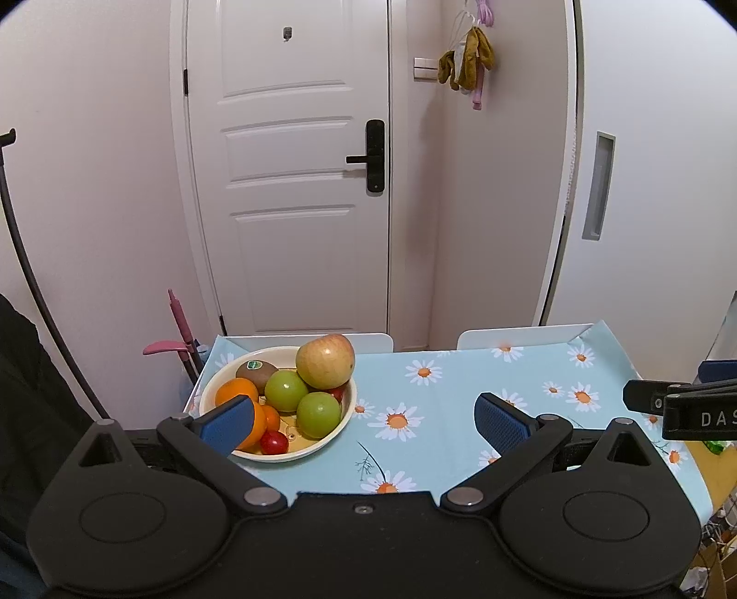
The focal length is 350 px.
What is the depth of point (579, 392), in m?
0.446
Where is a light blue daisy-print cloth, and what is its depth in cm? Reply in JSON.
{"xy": [410, 435], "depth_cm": 40.3}
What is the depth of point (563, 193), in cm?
47.9
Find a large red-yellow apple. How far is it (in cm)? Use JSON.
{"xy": [326, 361], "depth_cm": 40.1}
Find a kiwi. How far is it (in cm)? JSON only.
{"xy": [257, 371], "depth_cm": 44.2}
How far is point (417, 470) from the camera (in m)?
0.359
